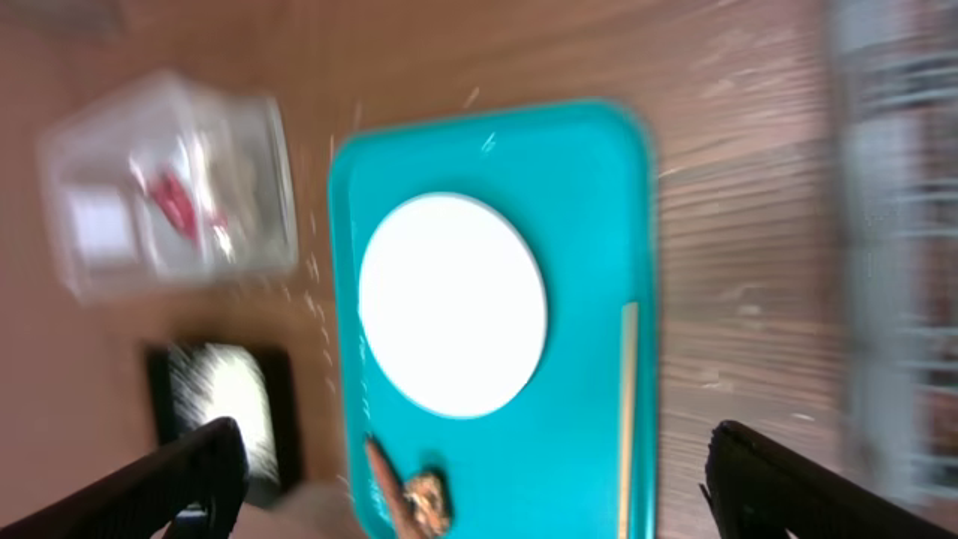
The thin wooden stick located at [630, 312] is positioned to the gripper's right.
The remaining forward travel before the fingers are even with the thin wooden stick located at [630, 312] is 23.4 centimeters.
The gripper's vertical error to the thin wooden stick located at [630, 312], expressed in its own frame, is 10.3 centimeters down.
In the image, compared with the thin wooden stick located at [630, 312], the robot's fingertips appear lower.
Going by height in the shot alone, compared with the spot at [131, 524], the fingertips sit higher.
